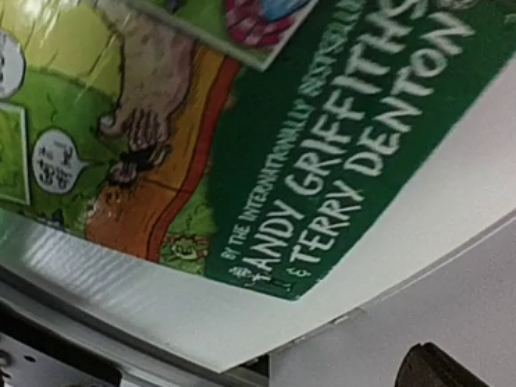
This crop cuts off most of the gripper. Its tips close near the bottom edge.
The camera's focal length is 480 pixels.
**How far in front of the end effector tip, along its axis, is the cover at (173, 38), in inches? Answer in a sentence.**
Along the tool axis, the cover at (173, 38) sits beyond the tool tip by 1.5 in.

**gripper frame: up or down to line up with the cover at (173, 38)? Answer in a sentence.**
In the gripper frame, pointing straight at the cover at (173, 38) requires the gripper to move up.

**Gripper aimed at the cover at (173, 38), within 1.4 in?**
nope

